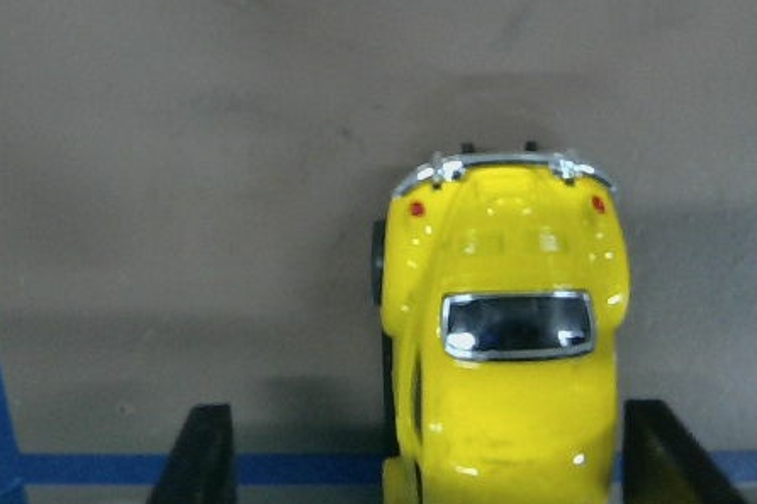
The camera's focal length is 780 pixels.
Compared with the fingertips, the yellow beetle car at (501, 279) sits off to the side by 1 cm right.
